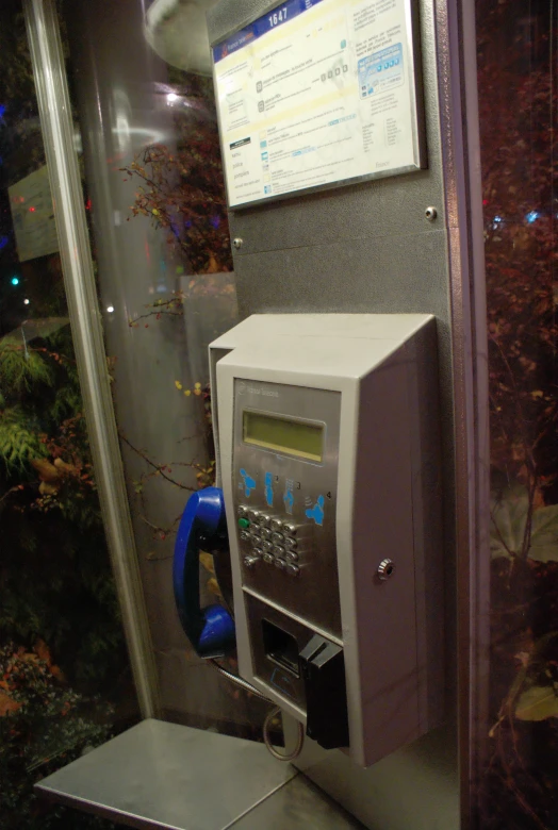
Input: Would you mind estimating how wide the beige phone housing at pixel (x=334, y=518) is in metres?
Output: 0.2 m.
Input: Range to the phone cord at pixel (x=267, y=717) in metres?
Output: 1.5 m.
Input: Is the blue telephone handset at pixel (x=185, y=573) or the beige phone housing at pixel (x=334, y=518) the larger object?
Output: The beige phone housing.
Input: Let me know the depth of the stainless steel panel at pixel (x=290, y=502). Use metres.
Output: 1.2 m.
